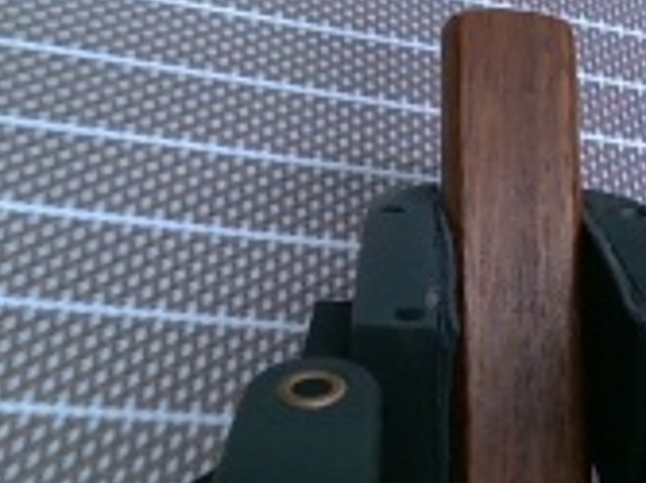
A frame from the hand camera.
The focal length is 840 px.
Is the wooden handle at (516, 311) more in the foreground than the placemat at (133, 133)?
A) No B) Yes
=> B
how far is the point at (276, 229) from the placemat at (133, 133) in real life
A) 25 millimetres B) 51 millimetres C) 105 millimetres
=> A
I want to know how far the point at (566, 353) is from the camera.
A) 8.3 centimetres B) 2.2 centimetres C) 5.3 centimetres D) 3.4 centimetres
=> A
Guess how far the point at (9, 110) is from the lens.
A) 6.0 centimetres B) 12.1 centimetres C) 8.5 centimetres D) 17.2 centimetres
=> B
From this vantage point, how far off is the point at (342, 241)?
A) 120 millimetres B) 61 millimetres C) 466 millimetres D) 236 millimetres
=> A
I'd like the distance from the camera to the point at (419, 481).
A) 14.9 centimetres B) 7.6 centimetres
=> B
